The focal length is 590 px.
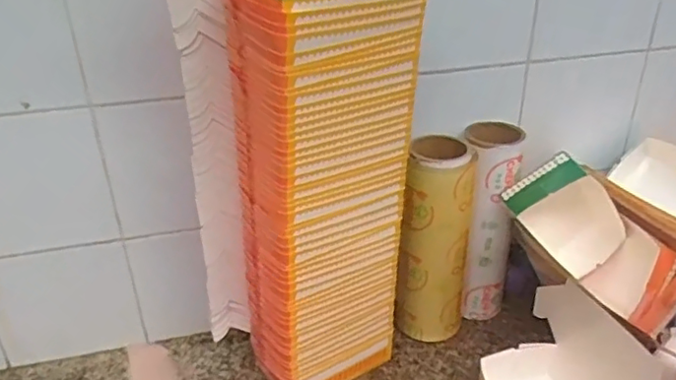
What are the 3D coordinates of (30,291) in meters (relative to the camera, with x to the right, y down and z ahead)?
(-0.444, 0.147, 0.857)

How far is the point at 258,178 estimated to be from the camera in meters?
0.668

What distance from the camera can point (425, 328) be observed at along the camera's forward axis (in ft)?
3.051

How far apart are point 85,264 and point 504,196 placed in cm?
61.9

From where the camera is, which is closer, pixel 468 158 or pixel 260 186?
pixel 260 186

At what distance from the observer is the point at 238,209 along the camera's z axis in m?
0.747

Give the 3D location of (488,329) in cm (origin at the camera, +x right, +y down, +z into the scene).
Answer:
(25.1, 23.3, 99.2)

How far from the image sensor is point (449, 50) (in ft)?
3.806

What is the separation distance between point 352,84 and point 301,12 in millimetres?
113

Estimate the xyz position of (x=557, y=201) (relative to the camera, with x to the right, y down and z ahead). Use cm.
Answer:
(32.5, 1.7, 88.0)

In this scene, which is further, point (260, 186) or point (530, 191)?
point (530, 191)

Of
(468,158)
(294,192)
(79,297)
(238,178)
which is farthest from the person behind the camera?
(79,297)

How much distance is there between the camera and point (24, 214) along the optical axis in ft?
2.628

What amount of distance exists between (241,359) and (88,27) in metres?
0.522

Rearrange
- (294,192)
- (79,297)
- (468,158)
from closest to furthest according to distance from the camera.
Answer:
(294,192) → (468,158) → (79,297)

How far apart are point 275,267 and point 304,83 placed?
0.240 m

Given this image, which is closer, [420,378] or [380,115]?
[380,115]

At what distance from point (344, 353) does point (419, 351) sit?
15.0cm

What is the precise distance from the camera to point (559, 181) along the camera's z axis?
82.4cm

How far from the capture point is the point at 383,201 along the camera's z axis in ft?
2.455

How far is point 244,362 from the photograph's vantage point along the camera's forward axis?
2.975 ft

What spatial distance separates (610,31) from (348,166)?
801mm

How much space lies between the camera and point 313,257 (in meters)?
0.718
